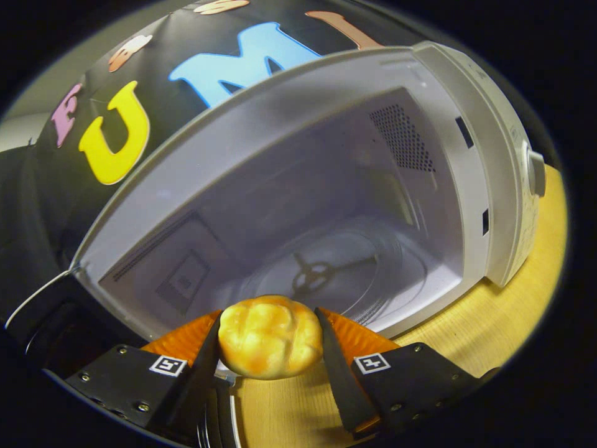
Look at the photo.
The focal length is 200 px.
1. Say which is nearer to the lens: the surface at (387, 353) or the golden bread roll near (270, 336).
surface at (387, 353)
2. Say which is nearer to the lens: the surface at (395, 328) or the surface at (388, 355).
surface at (388, 355)
3. Say which is nearer to the lens: the surface at (247, 316) or the surface at (277, 372).
surface at (277, 372)
